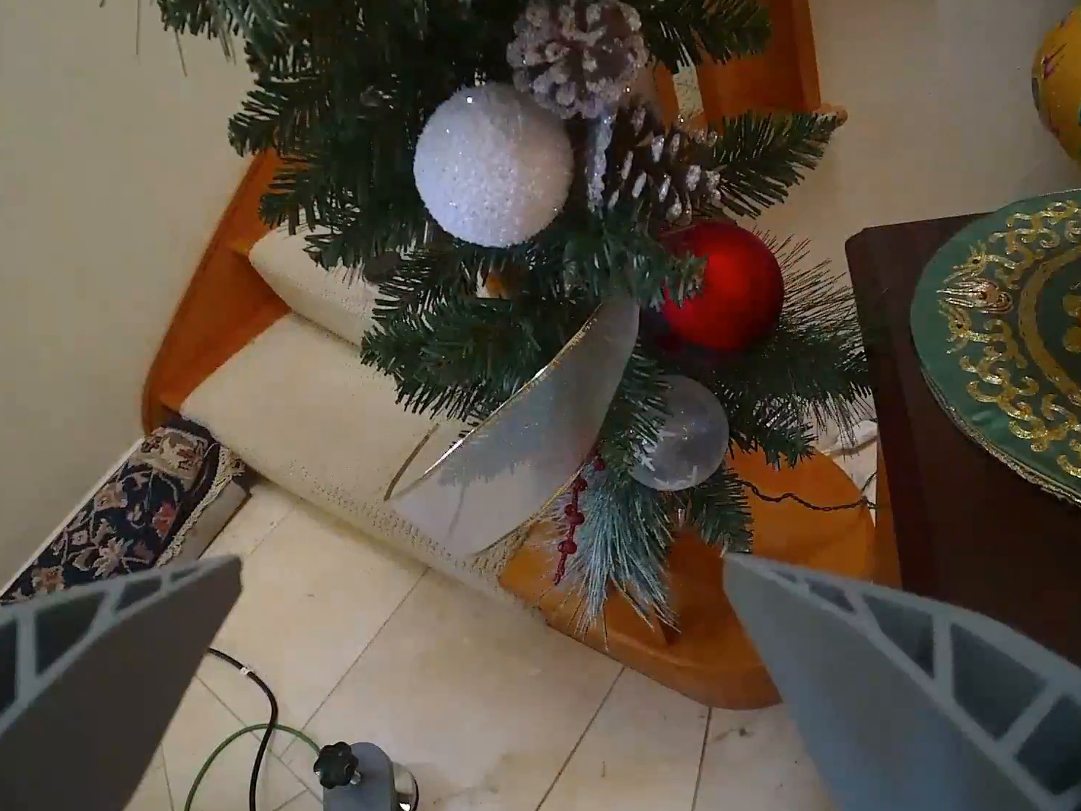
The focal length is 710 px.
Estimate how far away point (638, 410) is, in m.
0.40
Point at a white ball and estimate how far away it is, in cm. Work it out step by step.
Location: (491, 163)
Endpoints: (427, 121), (557, 214)
Size in the image = sqrt((557 - 427)^2 + (214 - 121)^2) = 160 px
Real size: about 6.6 cm
Depth = focal length * real size / size in the image = 710 * 6.6 / 160 = 29.3 cm
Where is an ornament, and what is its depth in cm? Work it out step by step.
Location: (686, 453)
Endpoints: (667, 491), (708, 390)
Size in the image = sqrt((708 - 667)^2 + (491 - 390)^2) = 109 px
Real size: about 7.3 cm
Depth = focal length * real size / size in the image = 710 * 7.3 / 109 = 47.6 cm
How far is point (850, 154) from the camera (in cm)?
86.3
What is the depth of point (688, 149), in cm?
28.7
